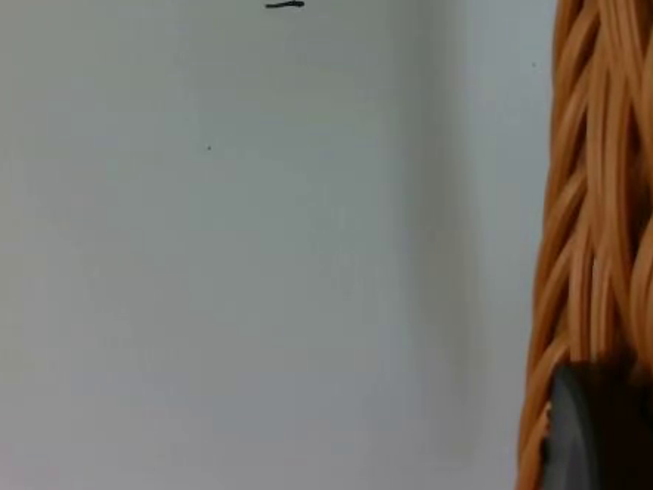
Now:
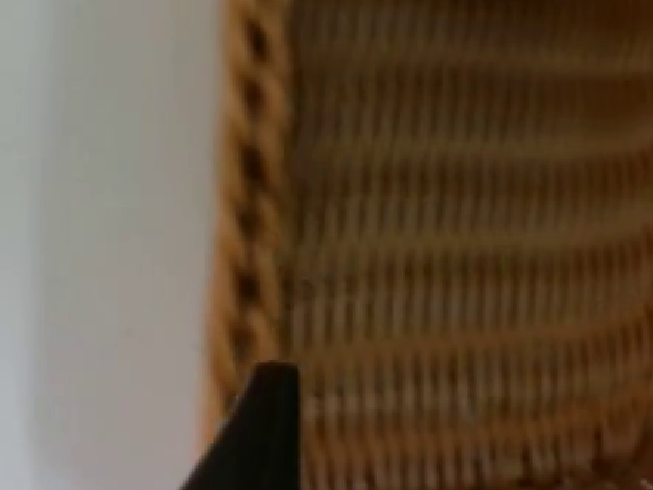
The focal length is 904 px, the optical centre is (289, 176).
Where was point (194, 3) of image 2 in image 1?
out of view
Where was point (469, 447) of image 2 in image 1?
on the gripper
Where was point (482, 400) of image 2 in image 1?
on the gripper
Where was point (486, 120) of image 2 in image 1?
out of view
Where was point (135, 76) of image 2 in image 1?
out of view
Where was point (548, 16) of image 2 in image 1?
out of view
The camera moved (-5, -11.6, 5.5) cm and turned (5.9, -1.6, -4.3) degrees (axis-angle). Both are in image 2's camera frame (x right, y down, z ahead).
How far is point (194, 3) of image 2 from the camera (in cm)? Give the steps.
In image 1: out of view, so can't triangulate
Depth by eye ~ 23.5 cm
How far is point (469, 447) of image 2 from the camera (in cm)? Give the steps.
In image 1: it moves with the camera, so can't triangulate
Depth by eye ~ 9.7 cm
